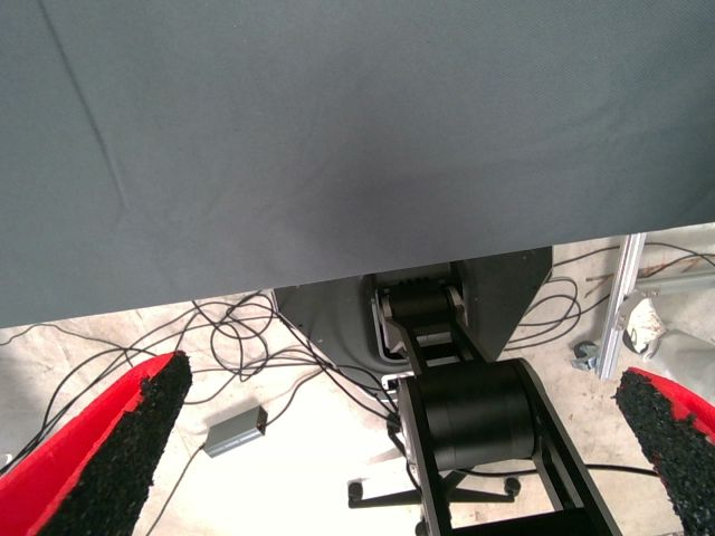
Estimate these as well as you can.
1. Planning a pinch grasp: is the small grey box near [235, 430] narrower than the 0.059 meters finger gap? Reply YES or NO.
NO
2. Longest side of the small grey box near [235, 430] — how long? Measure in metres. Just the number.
0.2
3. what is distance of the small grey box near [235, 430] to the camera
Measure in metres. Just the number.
1.4
